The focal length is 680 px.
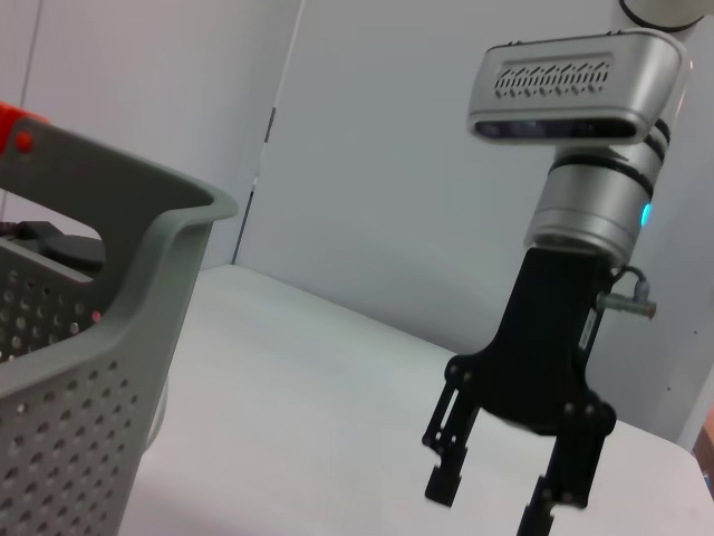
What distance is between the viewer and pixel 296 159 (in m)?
0.823

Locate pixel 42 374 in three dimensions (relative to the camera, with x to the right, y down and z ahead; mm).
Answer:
(-77, 26, 173)

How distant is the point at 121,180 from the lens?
29.2cm

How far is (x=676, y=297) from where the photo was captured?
0.762 metres

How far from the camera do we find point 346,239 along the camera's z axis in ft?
2.708

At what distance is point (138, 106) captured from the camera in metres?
0.587

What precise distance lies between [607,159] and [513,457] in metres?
0.327

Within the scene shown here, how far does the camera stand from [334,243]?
0.830 meters

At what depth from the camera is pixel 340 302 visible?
0.840 meters

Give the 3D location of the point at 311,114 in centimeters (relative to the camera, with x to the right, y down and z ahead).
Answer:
(-4.5, -18.8, 81.0)

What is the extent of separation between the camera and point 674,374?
77.5 cm

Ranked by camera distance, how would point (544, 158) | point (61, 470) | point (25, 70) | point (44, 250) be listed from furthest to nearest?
point (544, 158)
point (25, 70)
point (44, 250)
point (61, 470)

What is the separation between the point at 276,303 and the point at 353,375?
17.1 centimetres

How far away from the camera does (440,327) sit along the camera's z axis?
818 mm

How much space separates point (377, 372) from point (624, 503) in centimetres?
23.8

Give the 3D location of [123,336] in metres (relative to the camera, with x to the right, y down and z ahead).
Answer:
(-0.068, 0.019, 0.204)

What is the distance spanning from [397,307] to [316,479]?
0.396 meters

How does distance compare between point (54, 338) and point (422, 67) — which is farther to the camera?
point (422, 67)

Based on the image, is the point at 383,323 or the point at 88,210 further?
the point at 383,323

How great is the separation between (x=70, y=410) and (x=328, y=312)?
23.36 inches

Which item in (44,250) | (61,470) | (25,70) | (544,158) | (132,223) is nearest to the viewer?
(61,470)

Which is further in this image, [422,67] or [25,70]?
[422,67]

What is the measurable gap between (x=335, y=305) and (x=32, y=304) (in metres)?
0.526
